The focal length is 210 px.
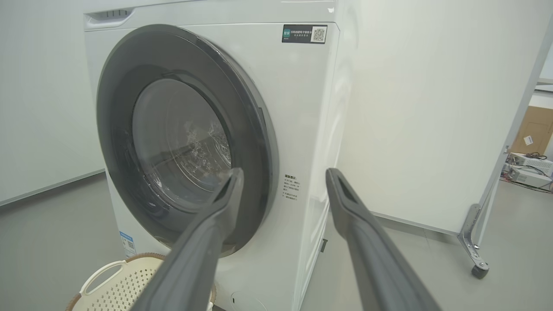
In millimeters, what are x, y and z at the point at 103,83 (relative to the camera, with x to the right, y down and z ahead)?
(-362, -149, 434)

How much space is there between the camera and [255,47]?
1.020 ft

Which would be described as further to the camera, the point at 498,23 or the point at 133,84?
the point at 498,23

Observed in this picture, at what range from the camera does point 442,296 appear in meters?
0.664

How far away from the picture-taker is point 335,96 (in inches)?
13.99

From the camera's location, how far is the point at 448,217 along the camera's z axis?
34.26 inches

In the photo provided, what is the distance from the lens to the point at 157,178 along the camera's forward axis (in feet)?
1.717

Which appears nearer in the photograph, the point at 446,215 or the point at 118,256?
the point at 118,256

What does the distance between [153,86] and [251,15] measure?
26.0 centimetres

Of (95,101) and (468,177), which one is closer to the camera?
(95,101)

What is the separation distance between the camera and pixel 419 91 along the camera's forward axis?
2.515 ft

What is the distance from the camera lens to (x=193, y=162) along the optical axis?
505mm

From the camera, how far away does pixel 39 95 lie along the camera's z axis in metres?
0.838

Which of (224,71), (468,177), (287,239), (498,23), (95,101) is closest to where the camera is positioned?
(224,71)

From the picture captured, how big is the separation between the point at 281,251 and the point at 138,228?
43.0cm

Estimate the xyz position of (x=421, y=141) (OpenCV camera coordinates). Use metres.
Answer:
(0.560, -0.050, 0.816)

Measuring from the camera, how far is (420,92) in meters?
0.765

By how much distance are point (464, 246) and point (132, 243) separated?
1214 mm

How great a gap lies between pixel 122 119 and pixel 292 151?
41.0 cm

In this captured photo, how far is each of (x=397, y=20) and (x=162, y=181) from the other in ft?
2.986

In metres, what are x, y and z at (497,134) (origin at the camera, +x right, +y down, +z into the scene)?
(0.777, -0.070, 0.716)

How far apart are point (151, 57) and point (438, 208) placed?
1.102 metres

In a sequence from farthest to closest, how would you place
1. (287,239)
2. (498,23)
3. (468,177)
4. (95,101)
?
(468,177), (498,23), (95,101), (287,239)
